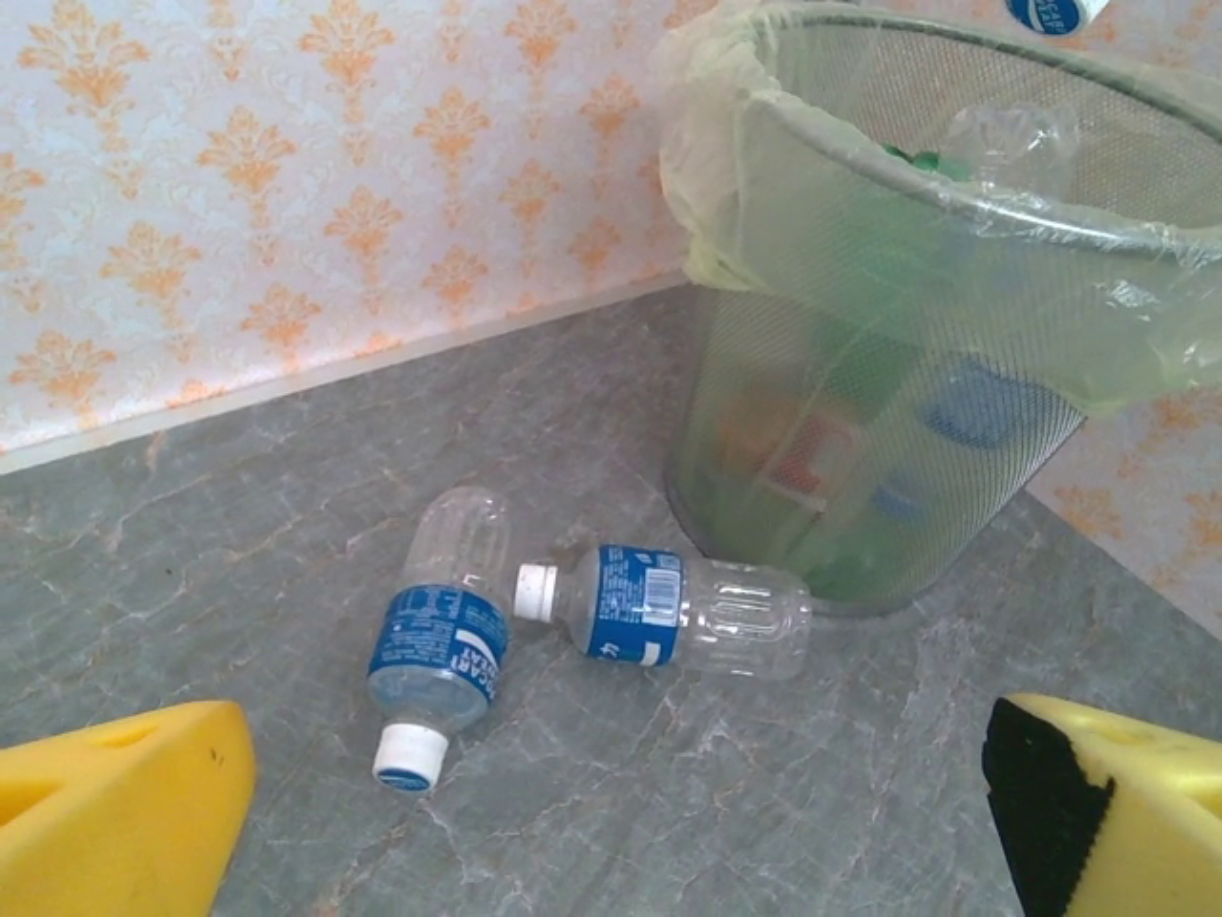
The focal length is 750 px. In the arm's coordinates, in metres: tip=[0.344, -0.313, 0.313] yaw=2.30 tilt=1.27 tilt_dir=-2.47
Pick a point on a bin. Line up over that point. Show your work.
Bin: pixel (860, 440)
Spot straight below the gripper: below the picture
Error right in the picture ≈ 0.151 m
Error up in the picture ≈ 0.237 m
Picture right, in the arm's axes = (cos(yaw), sin(yaw)) = (cos(2.30), sin(2.30)) = (-0.666, 0.746)
Picture up, in the arm's axes = (-sin(yaw), cos(yaw)) = (-0.746, -0.666)
Move = error right · picture right + error up · picture up = 0.151 · (-0.666, 0.746) + 0.237 · (-0.746, -0.666) = (-0.277, -0.045) m
Target = tip + move = (0.344, -0.313) + (-0.277, -0.045) = (0.067, -0.358) m
Distance to move = √((-0.277)² + (-0.045)²) = 0.281 m
Lined up before moving (within 0.02 m)? 0.281 ≥ 0.02, so no
